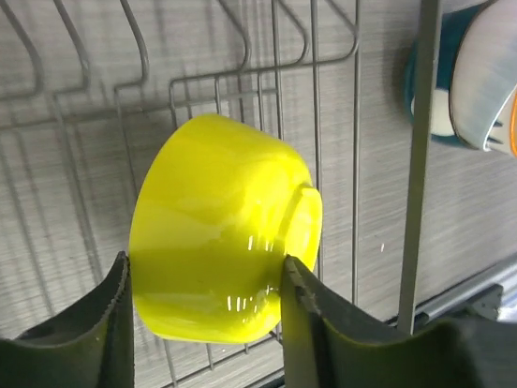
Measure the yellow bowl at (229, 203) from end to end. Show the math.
True size: about 8.9 cm
Endpoints: (189, 340), (259, 131)
Apparent size = sqrt((259 - 189)^2 + (340 - 131)^2) = 220 px
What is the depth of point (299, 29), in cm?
26.1
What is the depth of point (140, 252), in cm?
13.2
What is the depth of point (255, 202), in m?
0.13
